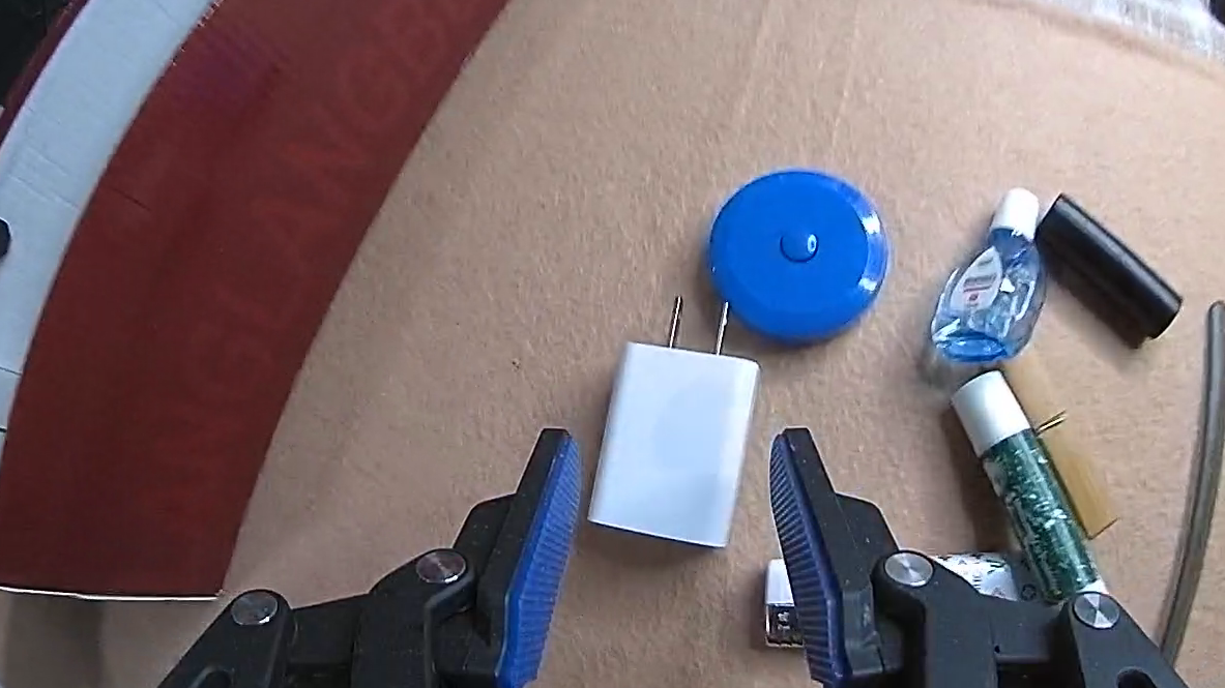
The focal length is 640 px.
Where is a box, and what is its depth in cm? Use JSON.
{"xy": [190, 163], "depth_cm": 13.5}
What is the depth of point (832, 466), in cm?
16.3
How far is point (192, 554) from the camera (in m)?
0.158
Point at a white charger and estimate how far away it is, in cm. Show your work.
Pixel: (678, 420)
Endpoints: (610, 405), (746, 431)
Size in pixels = √((746 - 610)² + (431 - 405)²) = 138 px
Real size ≈ 3.4 cm
Distance = focal length · real size / size in pixels = 640 · 3.4 / 138 = 15.8 cm
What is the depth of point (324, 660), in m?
0.060
